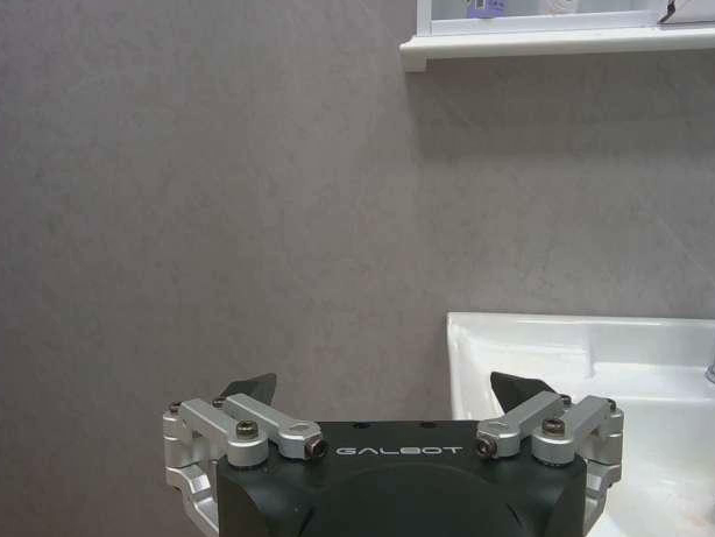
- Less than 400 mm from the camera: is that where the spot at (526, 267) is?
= no
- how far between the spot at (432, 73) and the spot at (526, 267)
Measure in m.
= 0.321
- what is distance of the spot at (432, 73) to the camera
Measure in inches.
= 26.0
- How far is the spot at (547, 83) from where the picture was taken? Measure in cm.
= 64.3
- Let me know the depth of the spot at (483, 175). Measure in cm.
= 68.5
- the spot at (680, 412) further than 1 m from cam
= no
